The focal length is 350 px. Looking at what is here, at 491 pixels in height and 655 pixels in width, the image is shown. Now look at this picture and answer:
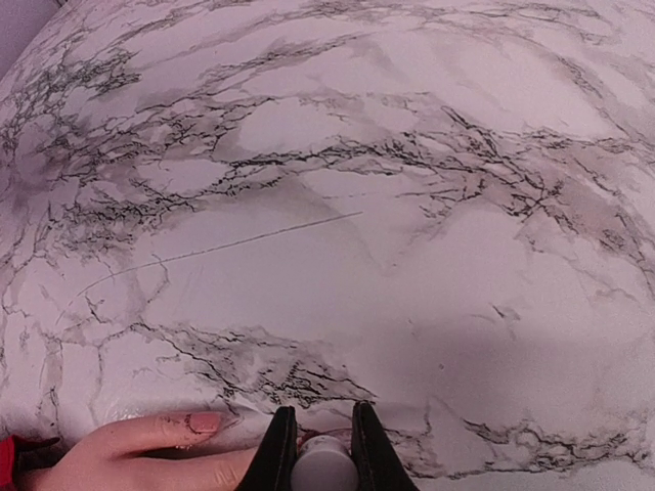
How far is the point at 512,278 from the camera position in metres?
0.141

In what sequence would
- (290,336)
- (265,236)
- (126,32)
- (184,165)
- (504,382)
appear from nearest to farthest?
1. (504,382)
2. (290,336)
3. (265,236)
4. (184,165)
5. (126,32)

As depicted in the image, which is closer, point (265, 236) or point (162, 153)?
point (265, 236)

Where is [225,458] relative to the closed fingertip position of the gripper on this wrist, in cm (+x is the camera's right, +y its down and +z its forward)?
(-3.8, 3.4, 2.6)

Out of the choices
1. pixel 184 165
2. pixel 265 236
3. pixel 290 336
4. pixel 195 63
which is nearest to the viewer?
pixel 290 336

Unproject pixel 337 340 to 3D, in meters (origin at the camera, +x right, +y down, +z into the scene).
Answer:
(0.008, 0.043, 0.150)

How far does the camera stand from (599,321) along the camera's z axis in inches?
4.84

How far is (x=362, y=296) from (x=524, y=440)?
0.321ft

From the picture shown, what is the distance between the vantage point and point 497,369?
0.423 ft

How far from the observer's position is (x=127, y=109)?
0.252m

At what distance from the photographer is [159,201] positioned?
0.667 ft

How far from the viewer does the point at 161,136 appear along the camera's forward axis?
226 millimetres

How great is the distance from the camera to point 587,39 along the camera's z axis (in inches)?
7.06

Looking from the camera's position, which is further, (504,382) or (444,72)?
(444,72)

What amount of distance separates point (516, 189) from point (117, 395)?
0.782 feet

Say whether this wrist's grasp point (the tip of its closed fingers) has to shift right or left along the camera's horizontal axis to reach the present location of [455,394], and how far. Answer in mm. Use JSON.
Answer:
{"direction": "right", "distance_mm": 56}

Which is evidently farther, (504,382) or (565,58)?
(565,58)

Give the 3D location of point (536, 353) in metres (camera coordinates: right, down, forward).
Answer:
(0.094, 0.048, 0.127)

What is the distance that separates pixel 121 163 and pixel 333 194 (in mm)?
165

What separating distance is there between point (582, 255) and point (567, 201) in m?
0.029

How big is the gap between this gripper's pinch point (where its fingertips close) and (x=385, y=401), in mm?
52

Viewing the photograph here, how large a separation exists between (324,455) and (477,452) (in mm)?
92

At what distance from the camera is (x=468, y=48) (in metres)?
0.195

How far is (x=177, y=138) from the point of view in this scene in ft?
0.723

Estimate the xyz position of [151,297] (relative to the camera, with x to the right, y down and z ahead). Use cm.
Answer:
(-9.3, 3.0, 18.0)

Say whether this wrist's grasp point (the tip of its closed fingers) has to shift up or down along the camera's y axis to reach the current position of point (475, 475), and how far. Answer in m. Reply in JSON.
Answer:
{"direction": "down", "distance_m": 0.045}

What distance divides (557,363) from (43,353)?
30.2 centimetres
